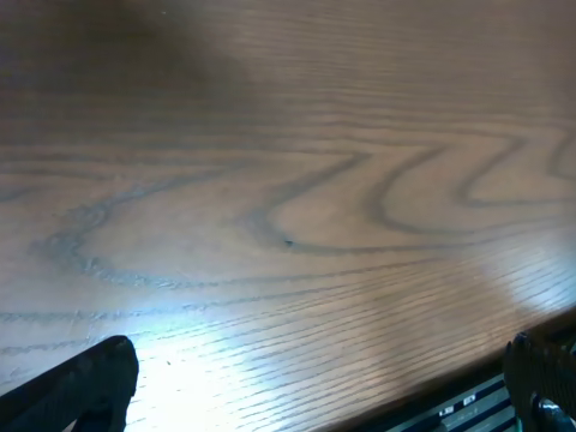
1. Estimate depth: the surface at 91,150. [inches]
9.0 in
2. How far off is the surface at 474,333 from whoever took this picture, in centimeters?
34.7 cm
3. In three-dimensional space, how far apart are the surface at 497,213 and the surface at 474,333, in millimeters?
116 mm
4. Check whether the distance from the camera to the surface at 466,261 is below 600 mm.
yes
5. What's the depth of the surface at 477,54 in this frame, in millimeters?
347 mm
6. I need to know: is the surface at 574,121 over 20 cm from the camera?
yes
